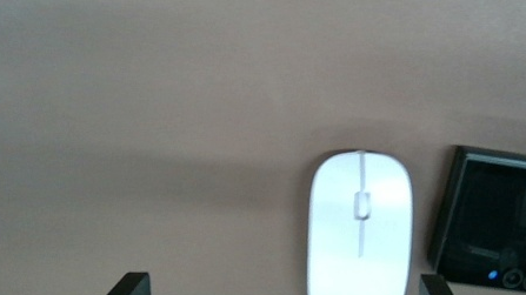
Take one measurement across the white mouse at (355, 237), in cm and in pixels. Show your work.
Physical span ≈ 5.7 cm
Edges: (308, 236), (410, 239)
Apparent span = √((410 - 308)² + (239 - 236)²) = 102 px
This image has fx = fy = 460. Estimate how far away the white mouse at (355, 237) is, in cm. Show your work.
Depth = focal length × physical span / apparent span = 460 × 5.7 / 102 = 25.7 cm
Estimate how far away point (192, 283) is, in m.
0.282
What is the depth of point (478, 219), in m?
0.265
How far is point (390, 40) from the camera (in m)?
0.248
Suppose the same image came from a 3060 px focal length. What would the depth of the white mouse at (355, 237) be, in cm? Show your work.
Depth = focal length × physical span / apparent span = 3060 × 5.7 / 102 = 171.0 cm
